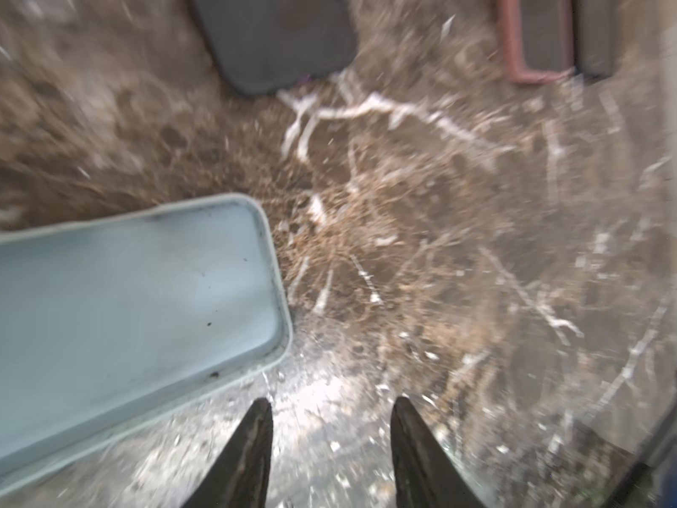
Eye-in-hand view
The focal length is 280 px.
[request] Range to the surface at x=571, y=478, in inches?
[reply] Roughly 11.2 inches
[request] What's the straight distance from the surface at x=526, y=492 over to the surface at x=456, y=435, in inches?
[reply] Roughly 4.4 inches
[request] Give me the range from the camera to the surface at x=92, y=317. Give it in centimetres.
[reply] Roughly 10.5 centimetres
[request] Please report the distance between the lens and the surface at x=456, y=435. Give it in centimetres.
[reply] Roughly 20.2 centimetres
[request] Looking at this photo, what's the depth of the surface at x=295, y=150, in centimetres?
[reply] Roughly 14.2 centimetres
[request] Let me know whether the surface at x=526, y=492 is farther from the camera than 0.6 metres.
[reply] No
